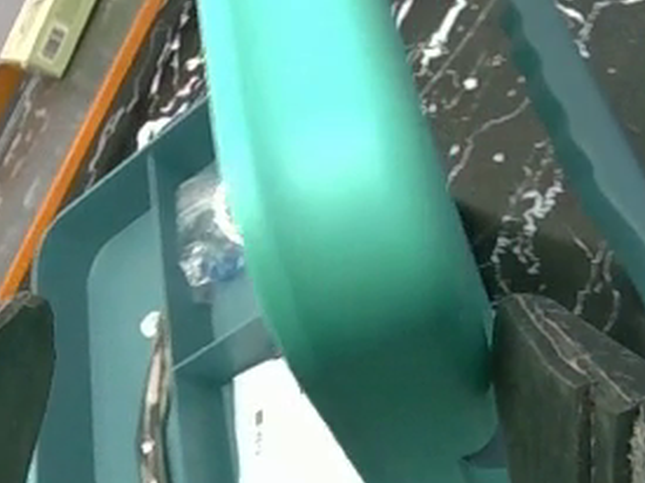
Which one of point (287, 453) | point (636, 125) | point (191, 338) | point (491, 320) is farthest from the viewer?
point (636, 125)

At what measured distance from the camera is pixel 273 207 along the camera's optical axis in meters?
0.121

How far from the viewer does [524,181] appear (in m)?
0.415

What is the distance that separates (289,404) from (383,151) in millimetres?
196

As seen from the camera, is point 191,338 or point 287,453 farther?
point 191,338

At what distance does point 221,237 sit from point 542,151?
6.19 inches

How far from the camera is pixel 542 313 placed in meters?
0.130

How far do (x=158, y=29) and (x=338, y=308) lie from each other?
1.907ft

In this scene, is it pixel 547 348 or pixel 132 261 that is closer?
pixel 547 348

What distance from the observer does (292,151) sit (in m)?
0.123

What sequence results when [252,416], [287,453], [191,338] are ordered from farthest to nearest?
[191,338], [252,416], [287,453]

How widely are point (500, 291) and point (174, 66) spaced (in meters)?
0.331

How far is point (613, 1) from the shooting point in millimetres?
417

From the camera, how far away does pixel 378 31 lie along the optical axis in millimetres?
131

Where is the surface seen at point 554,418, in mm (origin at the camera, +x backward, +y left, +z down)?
(-114, -29, 22)

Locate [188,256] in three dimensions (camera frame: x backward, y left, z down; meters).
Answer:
(-0.360, 0.052, 0.006)

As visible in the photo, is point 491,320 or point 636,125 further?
point 636,125

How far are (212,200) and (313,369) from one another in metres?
0.236

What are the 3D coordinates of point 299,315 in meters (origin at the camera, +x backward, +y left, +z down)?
(-0.120, 0.003, 0.009)

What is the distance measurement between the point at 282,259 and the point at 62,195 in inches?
21.78

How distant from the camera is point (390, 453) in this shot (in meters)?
0.147

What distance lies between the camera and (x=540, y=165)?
1.354 ft

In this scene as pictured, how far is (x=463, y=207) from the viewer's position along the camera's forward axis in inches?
17.02
